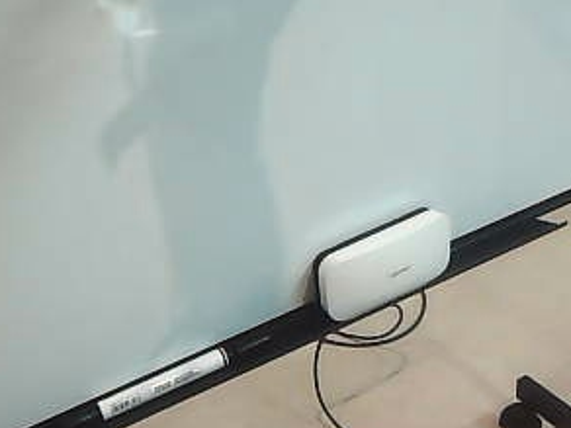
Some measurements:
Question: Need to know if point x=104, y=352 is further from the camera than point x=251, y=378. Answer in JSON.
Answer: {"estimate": false}

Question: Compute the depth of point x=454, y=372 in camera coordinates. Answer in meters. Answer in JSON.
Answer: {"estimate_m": 1.65}

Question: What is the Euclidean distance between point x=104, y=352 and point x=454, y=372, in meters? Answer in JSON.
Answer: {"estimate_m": 1.10}

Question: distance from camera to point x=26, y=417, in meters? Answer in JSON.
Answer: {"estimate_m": 0.63}

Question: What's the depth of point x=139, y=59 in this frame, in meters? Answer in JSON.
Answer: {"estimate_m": 0.57}

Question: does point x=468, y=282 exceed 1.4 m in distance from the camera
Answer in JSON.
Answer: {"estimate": true}

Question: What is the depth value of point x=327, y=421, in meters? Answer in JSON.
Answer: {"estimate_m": 1.56}

